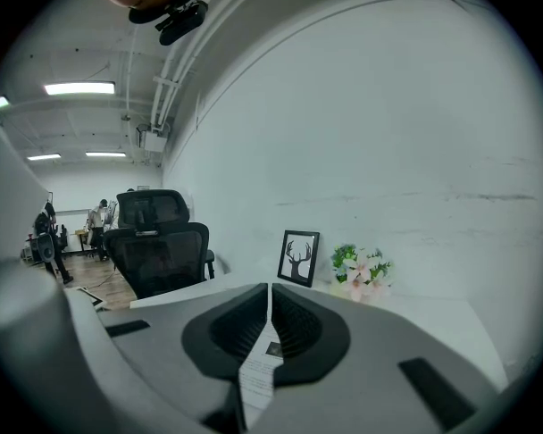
In this photo, does the surface at (389, 195) lie less than 6.4 inches from the point the shot was taken from?
no
From the camera's point of view, is the surface at (311, 112) or the surface at (179, 174) farther away?
That's the surface at (179, 174).
which is nearer, the surface at (313, 179) or the surface at (389, 194)
The closer one is the surface at (389, 194).
